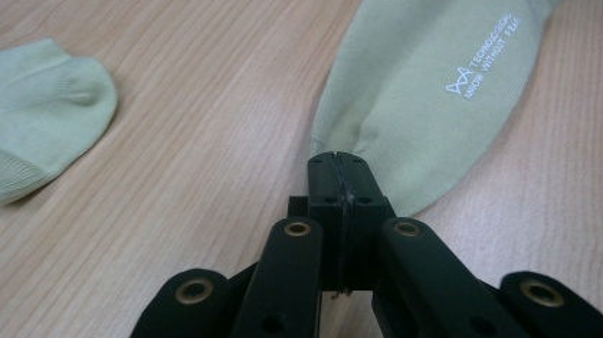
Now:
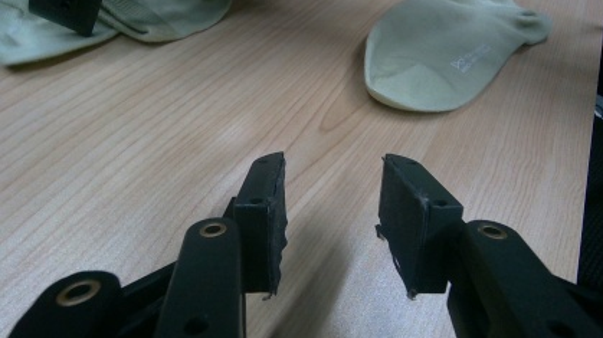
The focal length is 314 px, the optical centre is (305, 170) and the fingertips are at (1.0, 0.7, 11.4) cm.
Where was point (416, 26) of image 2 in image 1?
[390, 41]
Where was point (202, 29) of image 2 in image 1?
[84, 152]
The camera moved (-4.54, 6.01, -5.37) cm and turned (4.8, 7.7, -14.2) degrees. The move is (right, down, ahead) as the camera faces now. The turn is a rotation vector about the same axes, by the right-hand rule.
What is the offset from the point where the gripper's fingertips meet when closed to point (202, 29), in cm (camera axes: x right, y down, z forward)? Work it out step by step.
Same point in image 1: (84, 152)
Lens distortion: small
Corrected for the turn = (84, 152) rotated by (-4.8, -7.7, 14.2) degrees = (26, 113)
Parallax in x = 26 - 202 = -176 px
Pixels from centre = 26 - 305 = -279 px
Depth = (focal length × move right - pixels from centre × move ahead) / parallax = (314 × (-4.54) - (-279) × (-5.37)) / (-176) = (-1425.56 - 1498.23) / (-176) = -2923.79 / (-176) = 16.6 cm
Right of the camera = (x - centre x) × depth / focal length = (202 - 305) × 16.6 / 314 = -5.4 cm
Down from the camera = (y - centre y) × depth / focal length = (29 - 170) × 16.6 / 314 = -7.5 cm
From the fingertips = (right, down, depth) - fingertips = (-5.4, -7.5, 16.6) - (1.0, 0.7, 11.4) = (-6.4, -8.2, 5.2) cm
Would the fingertips close on that exact spot? no
